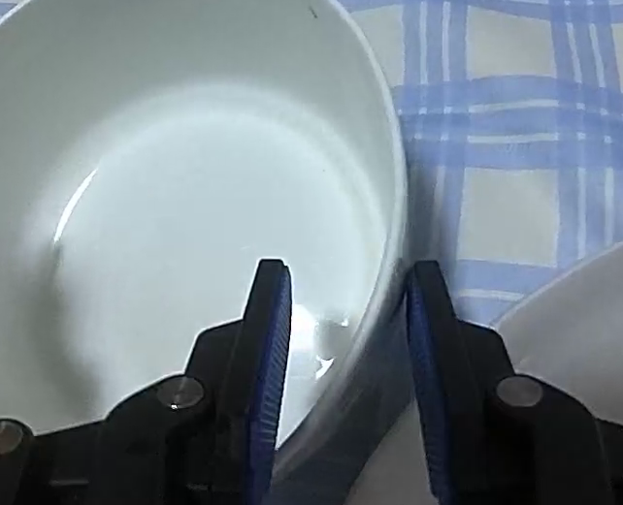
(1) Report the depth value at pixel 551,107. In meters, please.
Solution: ~0.165 m
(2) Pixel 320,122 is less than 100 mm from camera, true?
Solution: no
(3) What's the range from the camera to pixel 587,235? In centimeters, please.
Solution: ~15.2 cm
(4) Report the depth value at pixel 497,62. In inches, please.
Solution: ~6.9 in
